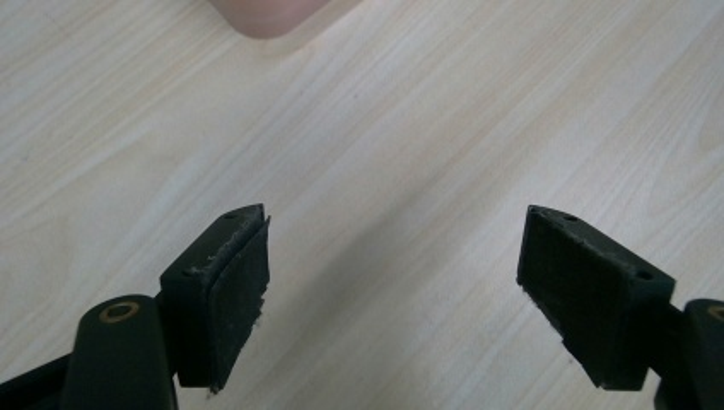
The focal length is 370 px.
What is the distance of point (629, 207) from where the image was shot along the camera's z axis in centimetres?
17.1

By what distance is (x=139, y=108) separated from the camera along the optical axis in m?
0.168

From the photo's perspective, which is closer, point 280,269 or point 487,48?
point 280,269

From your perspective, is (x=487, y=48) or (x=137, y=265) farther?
(x=487, y=48)

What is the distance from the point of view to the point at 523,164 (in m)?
0.171

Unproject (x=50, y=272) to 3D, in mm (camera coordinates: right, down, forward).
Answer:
(-132, 28, 155)

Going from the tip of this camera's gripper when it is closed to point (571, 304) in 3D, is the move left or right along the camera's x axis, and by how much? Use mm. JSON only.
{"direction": "right", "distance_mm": 36}

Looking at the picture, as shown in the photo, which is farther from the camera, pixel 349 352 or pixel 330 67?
pixel 330 67

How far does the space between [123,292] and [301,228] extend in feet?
0.260

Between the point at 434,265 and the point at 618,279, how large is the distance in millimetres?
97

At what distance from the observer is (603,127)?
176mm

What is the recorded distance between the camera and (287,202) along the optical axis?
0.164 meters

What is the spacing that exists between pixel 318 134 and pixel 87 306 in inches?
4.80

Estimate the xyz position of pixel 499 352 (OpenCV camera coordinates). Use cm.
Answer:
(5.9, 6.3, 15.8)

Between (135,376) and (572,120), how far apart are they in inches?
7.59

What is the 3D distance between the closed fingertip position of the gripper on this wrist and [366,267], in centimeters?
5.2

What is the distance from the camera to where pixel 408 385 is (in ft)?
0.506

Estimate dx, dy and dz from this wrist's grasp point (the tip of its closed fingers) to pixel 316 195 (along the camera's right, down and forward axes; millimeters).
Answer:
(-30, -12, 52)

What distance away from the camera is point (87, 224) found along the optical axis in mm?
159

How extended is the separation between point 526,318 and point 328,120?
0.124 metres

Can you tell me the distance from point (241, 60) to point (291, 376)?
5.64 inches

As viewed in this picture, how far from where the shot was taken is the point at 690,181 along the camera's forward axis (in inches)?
6.87

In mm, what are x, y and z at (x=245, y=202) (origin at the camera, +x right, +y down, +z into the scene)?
(-52, -1, 164)

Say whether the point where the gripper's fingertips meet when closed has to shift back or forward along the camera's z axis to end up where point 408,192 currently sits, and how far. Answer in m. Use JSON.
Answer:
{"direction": "forward", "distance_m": 0.054}

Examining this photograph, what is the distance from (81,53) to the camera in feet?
0.564
